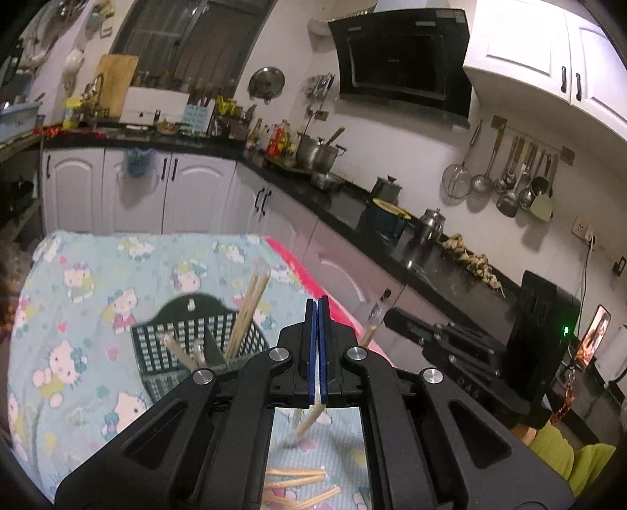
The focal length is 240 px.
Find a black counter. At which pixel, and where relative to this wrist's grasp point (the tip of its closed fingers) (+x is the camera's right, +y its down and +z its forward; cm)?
[428,274], offset (30.3, 3.0, 45.5)

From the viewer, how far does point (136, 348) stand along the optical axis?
21.7 cm

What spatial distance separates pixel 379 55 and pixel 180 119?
1405 mm

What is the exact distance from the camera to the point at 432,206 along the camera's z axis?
105.4cm

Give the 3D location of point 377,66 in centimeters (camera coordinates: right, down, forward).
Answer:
(35.8, -101.3, 101.9)

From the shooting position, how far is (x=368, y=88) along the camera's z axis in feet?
3.813

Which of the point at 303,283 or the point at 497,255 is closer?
the point at 303,283

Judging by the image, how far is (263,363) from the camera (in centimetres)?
7.1

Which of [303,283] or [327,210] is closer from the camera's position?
[303,283]

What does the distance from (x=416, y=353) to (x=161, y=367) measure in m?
0.586

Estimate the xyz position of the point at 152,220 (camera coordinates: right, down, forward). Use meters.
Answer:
(-0.974, -0.176, 1.224)

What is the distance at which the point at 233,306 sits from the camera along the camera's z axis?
495 mm

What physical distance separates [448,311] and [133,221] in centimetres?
156.4

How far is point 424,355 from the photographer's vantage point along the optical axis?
0.162 m

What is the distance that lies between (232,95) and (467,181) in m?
1.739

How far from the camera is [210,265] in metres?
0.584

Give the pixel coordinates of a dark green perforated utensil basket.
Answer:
(196,345)

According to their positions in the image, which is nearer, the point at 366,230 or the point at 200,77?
the point at 366,230

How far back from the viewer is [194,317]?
286 mm
